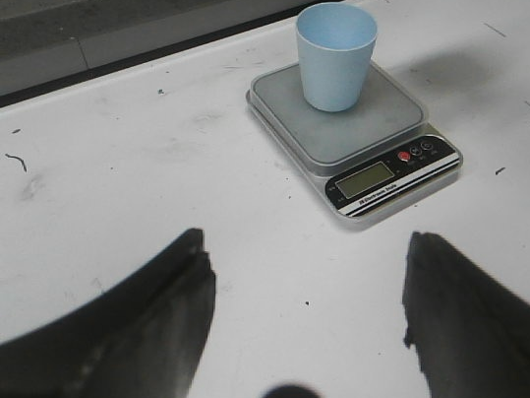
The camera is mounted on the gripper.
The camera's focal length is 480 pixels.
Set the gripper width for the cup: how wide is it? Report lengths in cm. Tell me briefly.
6.3 centimeters, roughly.
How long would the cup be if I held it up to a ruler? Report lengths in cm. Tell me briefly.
Probably 10.0 centimeters.
